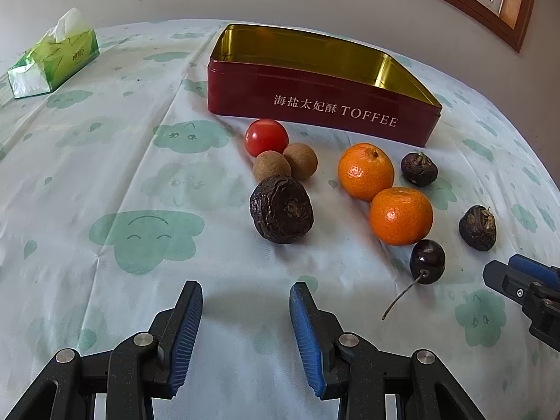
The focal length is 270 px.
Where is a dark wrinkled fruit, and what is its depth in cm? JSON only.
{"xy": [280, 204], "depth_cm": 13.7}
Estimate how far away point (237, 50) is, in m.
0.327
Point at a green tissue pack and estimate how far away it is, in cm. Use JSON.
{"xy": [67, 48], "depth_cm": 26.4}
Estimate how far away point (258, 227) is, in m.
0.142
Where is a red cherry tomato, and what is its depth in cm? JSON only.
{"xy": [265, 135], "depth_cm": 17.6}
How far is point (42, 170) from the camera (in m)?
0.176
